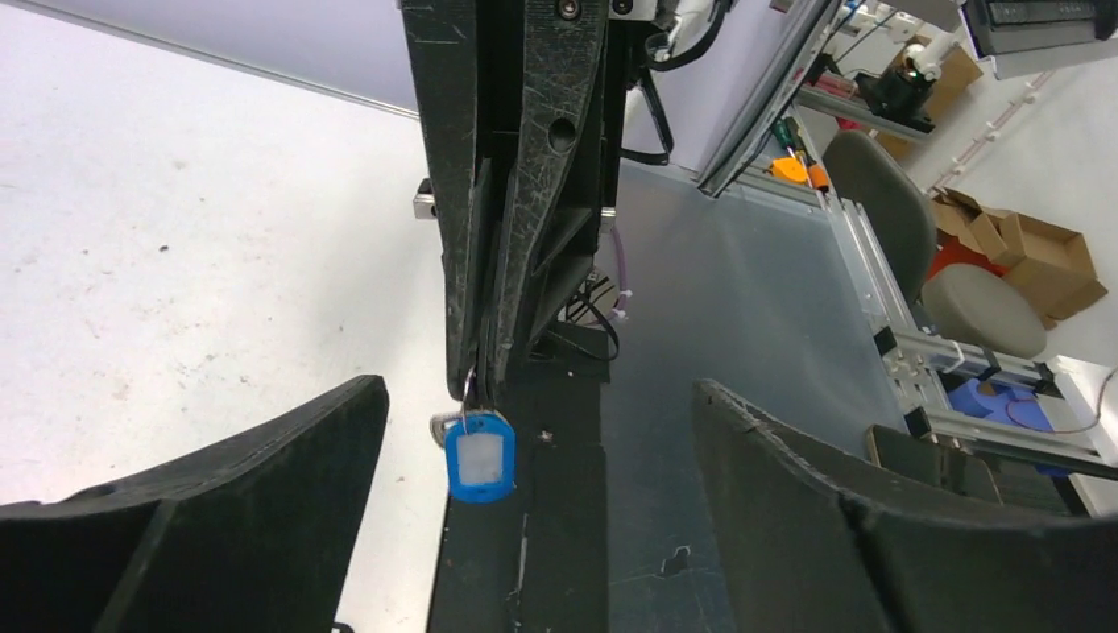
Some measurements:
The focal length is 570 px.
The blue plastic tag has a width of 2 centimetres.
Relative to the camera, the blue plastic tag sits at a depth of 17 centimetres.
